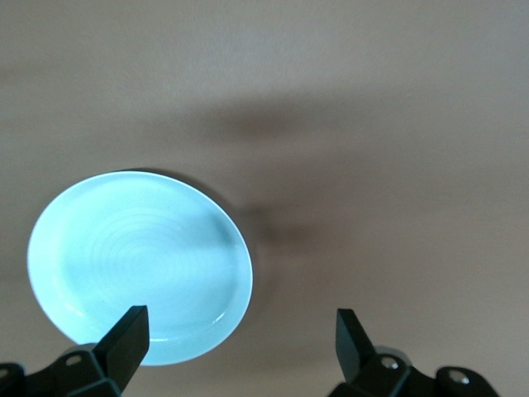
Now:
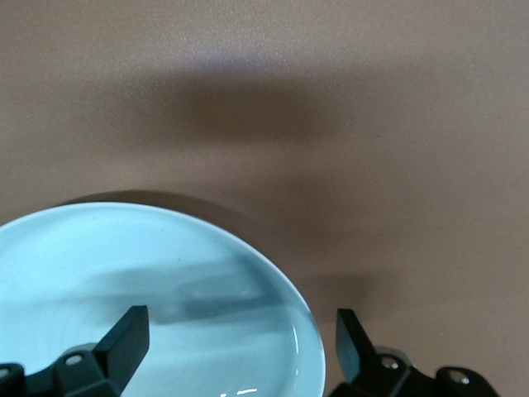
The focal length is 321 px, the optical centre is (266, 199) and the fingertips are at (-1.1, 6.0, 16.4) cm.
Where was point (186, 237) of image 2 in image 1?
[174, 195]
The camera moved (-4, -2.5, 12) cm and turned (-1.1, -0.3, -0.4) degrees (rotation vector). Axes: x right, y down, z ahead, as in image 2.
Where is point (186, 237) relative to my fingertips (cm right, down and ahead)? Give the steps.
In image 1: (174, 195)
Lens distortion: small
Without the rotation = (174, 195) rotated by (1.1, 0.3, 0.4) degrees = (176, 188)
Shift in y = 188 − 237 = -49 px
Pixels from centre = 188 − 199 = -11 px
Depth = (focal length × move down − pixels from centre × move ahead) ÷ shift = (321 × (-2.5) − (-11) × 12) ÷ (-49) = (-802.5 − (-132)) ÷ (-49) = -670.5 ÷ (-49) = 13.7 cm
Right of the camera = (x − centre x) × depth ÷ focal length = (186 − 266) × 13.7 ÷ 321 = -3.4 cm
Down from the camera = (y − centre y) × depth ÷ focal length = (237 − 199) × 13.7 ÷ 321 = 1.6 cm
Offset = (right, down, depth) − fingertips = (-3.4, 1.6, 13.7) − (-1.1, 6.0, 16.4) = (-2.3, -4.4, -2.7) cm
Between the fingers? no
